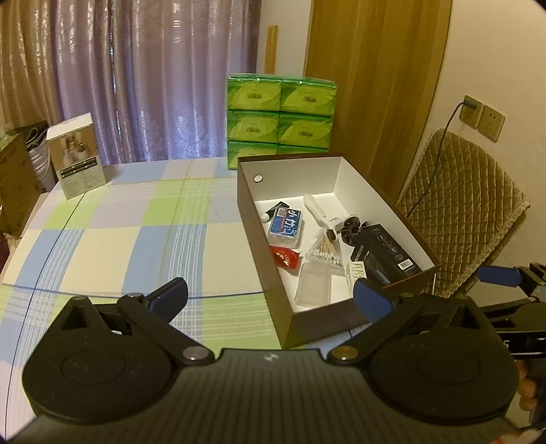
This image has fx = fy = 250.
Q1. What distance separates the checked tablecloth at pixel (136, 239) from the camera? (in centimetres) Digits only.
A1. 46.4

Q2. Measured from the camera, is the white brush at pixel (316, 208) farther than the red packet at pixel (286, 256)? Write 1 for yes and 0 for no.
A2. 1

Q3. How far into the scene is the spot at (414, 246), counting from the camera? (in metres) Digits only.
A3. 0.369

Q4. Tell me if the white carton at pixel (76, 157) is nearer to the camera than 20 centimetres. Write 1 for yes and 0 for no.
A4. 0

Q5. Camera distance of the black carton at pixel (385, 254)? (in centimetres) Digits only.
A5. 37.9

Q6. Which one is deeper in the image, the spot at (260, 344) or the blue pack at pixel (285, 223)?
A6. blue pack at pixel (285, 223)

